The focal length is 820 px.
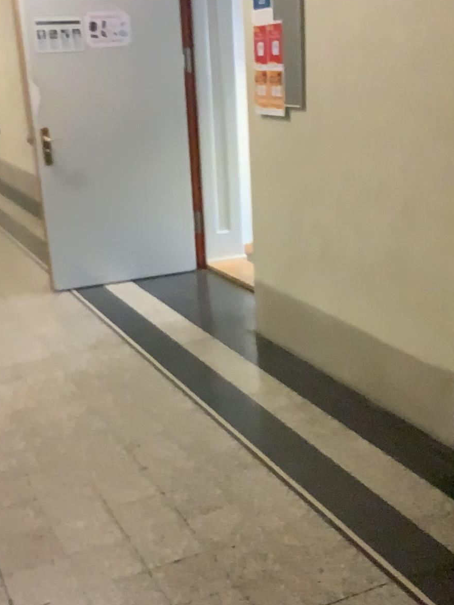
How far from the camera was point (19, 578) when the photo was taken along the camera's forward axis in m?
2.47

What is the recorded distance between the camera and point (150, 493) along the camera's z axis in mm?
2909

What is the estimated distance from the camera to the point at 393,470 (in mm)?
2977

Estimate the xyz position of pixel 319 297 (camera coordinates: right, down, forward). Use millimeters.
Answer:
(438, -23, 3876)

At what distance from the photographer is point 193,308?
4.93 m

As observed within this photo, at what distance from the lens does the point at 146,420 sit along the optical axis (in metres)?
3.50

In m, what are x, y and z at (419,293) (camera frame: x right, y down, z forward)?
(0.74, -0.03, 3.17)

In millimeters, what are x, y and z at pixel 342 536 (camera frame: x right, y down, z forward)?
(366, 738, 2597)

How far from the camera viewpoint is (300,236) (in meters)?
3.94

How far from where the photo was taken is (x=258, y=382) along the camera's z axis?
3.83 m

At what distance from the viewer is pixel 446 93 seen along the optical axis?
282 cm

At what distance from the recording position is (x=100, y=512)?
9.19ft

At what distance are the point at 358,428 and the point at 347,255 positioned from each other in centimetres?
76

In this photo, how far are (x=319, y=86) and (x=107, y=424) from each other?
172cm
